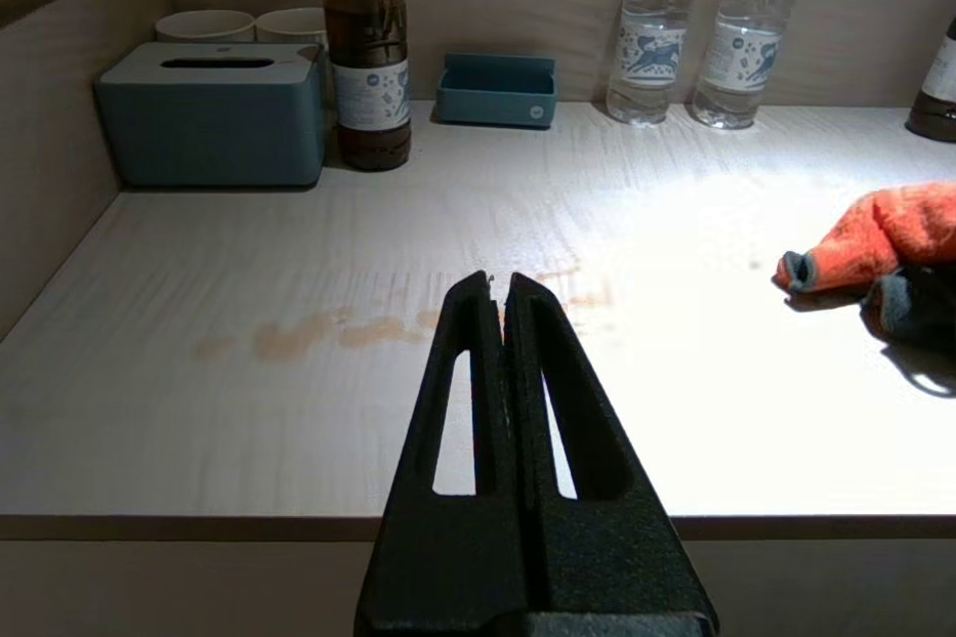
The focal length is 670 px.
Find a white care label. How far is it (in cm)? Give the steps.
Pixel: (370, 89)
Edges: (336, 98), (408, 95)
Size in the image = √((408 − 336)² + (98 − 95)²) = 72 px
Actual size ≈ 5.8 cm
Depth = focal length × actual size / size in the image = 670 × 5.8 / 72 = 54.0 cm
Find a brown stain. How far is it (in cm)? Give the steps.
Pixel: (284, 345)
Edges: (254, 347), (332, 329)
Size in the image = √((332 − 254)² + (347 − 329)²) = 80 px
Actual size ≈ 4.8 cm
Depth = focal length × actual size / size in the image = 670 × 4.8 / 80 = 40.2 cm
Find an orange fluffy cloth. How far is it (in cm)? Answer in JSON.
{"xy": [916, 229], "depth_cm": 43.0}
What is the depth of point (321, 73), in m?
0.55
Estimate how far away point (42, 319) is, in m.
0.42
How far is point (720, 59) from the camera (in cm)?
64.2
